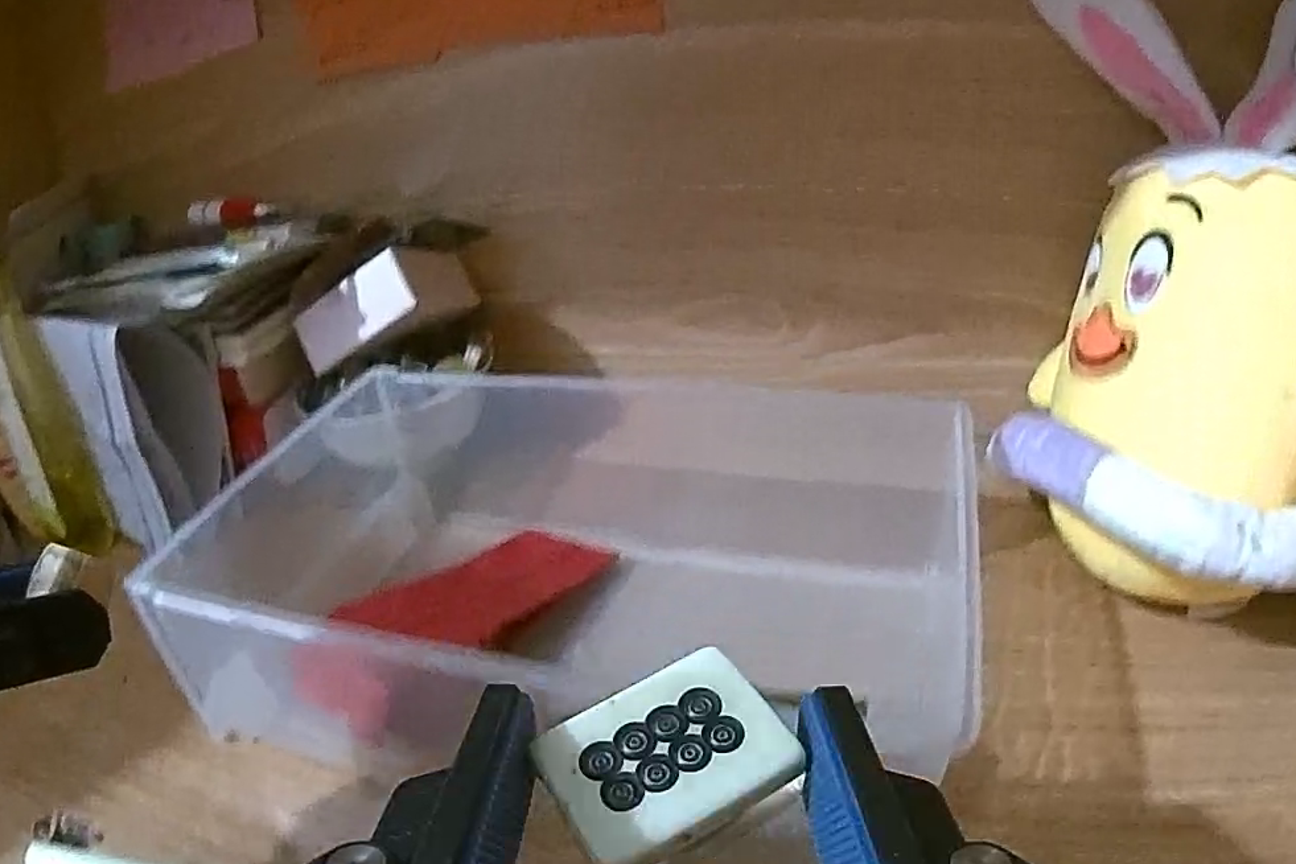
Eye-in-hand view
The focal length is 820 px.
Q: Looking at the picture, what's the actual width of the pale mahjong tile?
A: around 3.4 centimeters
